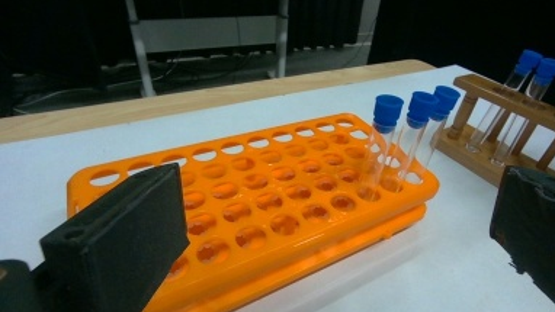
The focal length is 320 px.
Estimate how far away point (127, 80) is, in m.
1.773
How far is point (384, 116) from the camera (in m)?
0.184
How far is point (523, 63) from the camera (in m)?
0.292
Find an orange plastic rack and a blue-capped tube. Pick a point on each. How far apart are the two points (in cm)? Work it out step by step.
Orange plastic rack: at (281, 218), depth: about 20.0 cm
Blue-capped tube: at (388, 105), depth: about 18.2 cm
Offset across the image: about 9.3 cm
Depth offset = 20.0 - 18.2 = 1.8 cm
Straight-line distance = sqrt(offset across the image^2 + depth offset^2) = sqrt(9.3^2 + 1.8^2) = 9.5 cm
